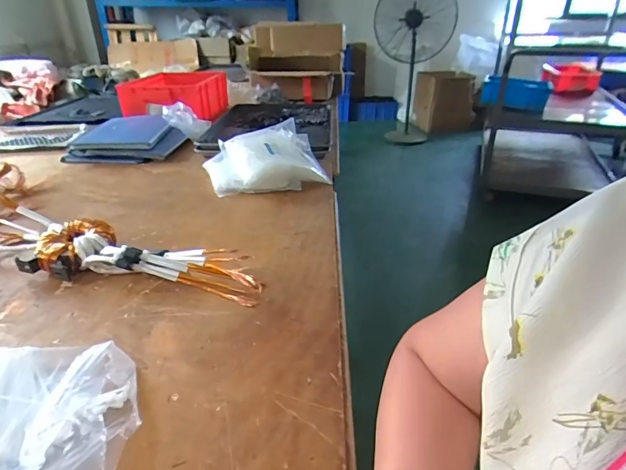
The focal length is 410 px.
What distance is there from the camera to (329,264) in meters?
0.684

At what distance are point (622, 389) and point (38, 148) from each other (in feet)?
4.793

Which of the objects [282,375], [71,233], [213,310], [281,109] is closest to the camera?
[282,375]

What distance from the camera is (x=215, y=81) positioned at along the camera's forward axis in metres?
1.620

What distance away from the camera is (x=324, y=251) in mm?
731

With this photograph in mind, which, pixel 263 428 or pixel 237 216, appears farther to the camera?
pixel 237 216

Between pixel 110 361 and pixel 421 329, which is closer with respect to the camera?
pixel 421 329

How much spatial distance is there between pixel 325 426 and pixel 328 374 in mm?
69

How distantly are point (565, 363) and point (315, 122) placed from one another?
141.2cm

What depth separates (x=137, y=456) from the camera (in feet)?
1.295

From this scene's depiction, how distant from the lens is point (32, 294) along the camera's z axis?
0.623m

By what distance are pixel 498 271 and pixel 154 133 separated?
1195mm

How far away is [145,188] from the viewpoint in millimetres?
989

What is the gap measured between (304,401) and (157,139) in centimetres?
102.6

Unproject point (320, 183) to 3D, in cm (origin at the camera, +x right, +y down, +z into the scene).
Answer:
(1.9, -12.6, 101.3)

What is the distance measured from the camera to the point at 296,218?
84.0 cm

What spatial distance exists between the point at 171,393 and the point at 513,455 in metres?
0.363

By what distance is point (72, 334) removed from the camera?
0.544 metres

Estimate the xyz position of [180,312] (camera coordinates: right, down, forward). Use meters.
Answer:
(-0.188, 0.111, 0.584)

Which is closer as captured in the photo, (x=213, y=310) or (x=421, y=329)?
(x=421, y=329)

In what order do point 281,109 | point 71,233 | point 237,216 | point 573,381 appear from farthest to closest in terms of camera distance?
point 281,109, point 237,216, point 71,233, point 573,381

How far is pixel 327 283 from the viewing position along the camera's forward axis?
638mm

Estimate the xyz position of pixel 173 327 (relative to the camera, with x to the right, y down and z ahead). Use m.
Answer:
(-0.190, 0.125, 0.557)
